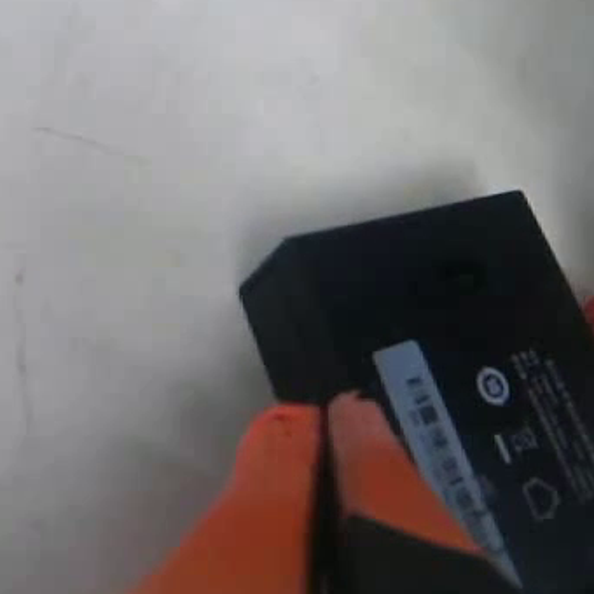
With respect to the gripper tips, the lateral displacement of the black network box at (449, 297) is 2.0 cm to the right.
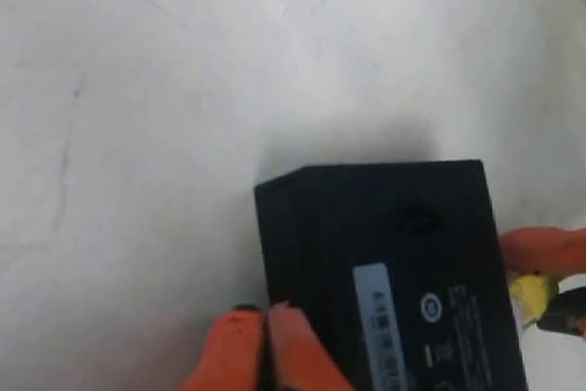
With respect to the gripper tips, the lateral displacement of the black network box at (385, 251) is 2.4 cm to the right.
